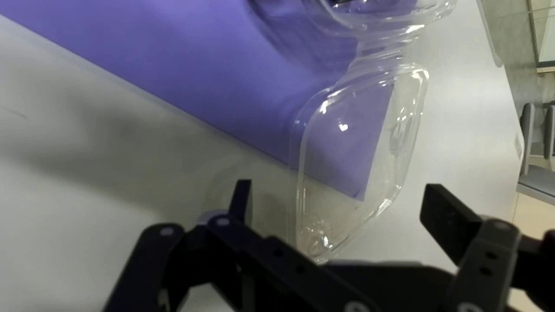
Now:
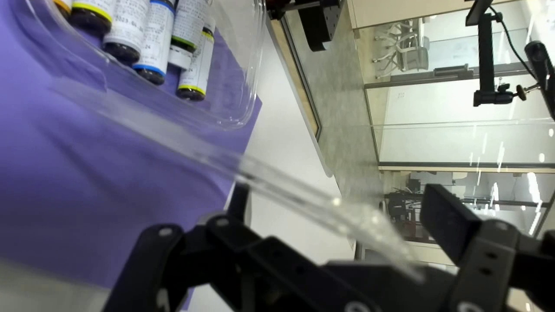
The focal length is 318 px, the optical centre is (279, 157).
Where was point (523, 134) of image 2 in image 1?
out of view
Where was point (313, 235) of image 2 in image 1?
[478, 136]
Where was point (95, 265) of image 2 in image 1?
[286, 142]
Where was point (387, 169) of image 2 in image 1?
[550, 70]
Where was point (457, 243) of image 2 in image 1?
on the gripper
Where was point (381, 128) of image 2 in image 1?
[545, 15]
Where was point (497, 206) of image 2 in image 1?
out of view
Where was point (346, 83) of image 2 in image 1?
out of view
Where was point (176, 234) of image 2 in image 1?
on the gripper
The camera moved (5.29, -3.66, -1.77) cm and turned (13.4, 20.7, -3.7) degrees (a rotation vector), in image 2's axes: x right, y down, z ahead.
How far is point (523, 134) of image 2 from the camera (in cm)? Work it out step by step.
Match in image 1: out of view, so can't triangulate
Depth by eye ≈ 422.9 cm
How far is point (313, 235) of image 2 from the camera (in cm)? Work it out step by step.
Match in image 1: (478, 136)
Lens distortion: small
With the camera's turn undone = (478, 136) rotated by (-13.4, -20.7, 3.7) degrees = (343, 217)
Shift in x = 343 - 313 = 30 px
Pixels from centre = 343 - 279 = 64 px
Depth = (focal length * move right - pixels from centre * move ahead) / shift = (318 * 5.29 - 64 * (-1.77)) / 30 = (1682.22 - (-113.28)) / 30 = 1795.5 / 30 = 59.9 cm
